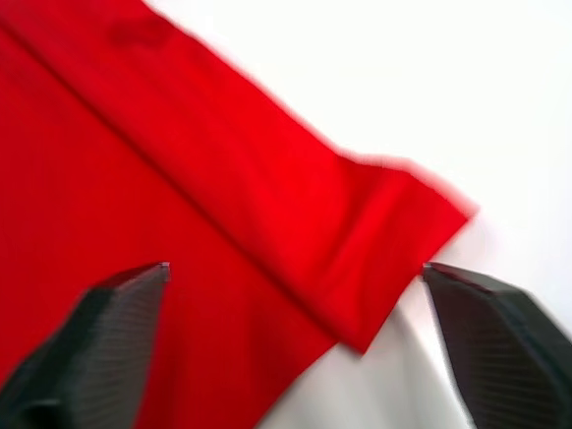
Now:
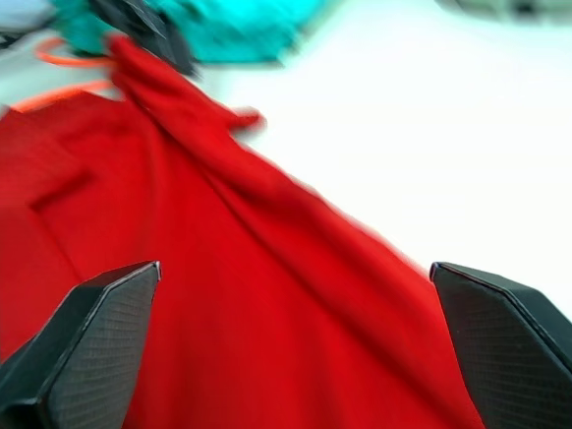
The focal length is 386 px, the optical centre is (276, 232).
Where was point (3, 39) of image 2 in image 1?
out of view
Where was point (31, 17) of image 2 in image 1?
out of view
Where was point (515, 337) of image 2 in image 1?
on the gripper
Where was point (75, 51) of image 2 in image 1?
out of view
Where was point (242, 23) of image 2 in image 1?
out of view
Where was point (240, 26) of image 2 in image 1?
out of view
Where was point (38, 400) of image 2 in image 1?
on the gripper
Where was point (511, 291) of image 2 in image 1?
on the gripper
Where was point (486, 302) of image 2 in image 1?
on the gripper
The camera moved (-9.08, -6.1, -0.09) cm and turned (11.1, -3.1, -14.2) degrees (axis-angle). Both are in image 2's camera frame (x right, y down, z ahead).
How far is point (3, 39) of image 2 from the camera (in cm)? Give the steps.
Same point in image 1: out of view, so can't triangulate
Estimated depth ≈ 44.6 cm
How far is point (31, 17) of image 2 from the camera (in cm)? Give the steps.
Same point in image 1: out of view, so can't triangulate
Estimated depth ≈ 45.6 cm
